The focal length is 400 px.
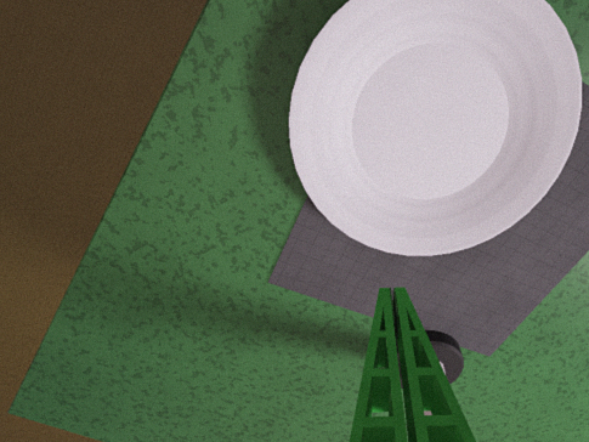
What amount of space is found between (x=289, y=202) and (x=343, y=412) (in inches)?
12.67

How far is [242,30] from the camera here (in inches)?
12.13

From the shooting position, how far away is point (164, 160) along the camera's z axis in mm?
368

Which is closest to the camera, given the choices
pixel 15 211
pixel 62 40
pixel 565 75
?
pixel 565 75

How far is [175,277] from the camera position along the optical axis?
0.432 metres

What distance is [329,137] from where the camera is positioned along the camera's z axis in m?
0.326

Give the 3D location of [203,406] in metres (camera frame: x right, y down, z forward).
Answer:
(-0.114, 0.242, 0.539)

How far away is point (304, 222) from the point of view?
1.252 feet

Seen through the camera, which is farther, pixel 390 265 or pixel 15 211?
pixel 15 211

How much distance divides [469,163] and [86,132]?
1132 mm

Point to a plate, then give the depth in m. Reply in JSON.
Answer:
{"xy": [435, 108], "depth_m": 0.310}

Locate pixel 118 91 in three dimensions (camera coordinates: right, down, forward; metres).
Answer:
(-0.435, -0.326, 1.136)

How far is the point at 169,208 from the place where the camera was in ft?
1.284

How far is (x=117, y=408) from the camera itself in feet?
1.815

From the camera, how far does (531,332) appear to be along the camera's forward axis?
1.391ft

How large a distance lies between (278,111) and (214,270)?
0.583ft

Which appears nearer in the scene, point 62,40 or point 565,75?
point 565,75

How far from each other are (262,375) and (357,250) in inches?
8.63
